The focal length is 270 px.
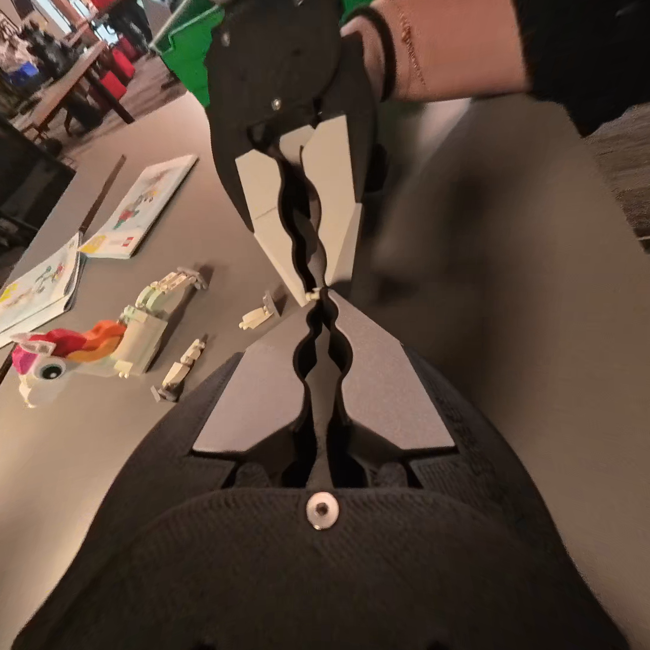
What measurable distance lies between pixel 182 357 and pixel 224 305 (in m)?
0.054

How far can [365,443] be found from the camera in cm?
6.9

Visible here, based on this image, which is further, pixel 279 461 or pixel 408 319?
pixel 408 319

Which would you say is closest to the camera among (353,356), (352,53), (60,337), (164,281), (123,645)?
(123,645)

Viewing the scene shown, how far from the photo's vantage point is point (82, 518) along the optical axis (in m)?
0.196

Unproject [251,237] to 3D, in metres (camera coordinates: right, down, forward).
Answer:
(-0.071, -0.085, 0.263)

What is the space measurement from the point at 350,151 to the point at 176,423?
137 mm

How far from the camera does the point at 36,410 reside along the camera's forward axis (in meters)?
0.272

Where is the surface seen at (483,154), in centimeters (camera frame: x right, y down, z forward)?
(11.7, -12.6, 20.1)

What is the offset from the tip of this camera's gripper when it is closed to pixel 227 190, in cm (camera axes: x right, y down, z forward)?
(-5.6, -6.2, 0.4)

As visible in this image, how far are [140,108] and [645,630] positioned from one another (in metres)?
5.136

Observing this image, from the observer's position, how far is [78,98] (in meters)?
3.744

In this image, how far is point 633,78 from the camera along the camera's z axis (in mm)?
175

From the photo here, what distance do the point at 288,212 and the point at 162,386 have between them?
15.9 cm

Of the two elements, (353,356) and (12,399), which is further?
(12,399)

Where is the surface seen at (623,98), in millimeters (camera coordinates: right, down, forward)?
(202, -154, 185)

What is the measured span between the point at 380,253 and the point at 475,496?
16.8 centimetres

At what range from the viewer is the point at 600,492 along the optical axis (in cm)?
10.9

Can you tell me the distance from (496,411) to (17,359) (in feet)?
0.919

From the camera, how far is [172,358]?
9.15 inches

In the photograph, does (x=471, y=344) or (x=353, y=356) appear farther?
(x=471, y=344)

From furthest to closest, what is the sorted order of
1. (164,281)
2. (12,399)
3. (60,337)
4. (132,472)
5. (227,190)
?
1. (12,399)
2. (164,281)
3. (60,337)
4. (227,190)
5. (132,472)

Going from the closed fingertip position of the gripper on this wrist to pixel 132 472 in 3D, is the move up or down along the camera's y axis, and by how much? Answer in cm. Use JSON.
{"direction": "down", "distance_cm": 4.7}

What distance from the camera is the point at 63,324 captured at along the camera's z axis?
1.064ft

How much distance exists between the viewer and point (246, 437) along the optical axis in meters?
0.067

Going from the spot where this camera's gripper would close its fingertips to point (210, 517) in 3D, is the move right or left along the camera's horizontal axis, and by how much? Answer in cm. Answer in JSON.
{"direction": "left", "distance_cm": 2.1}

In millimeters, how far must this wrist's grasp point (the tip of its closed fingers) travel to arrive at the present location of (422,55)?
191
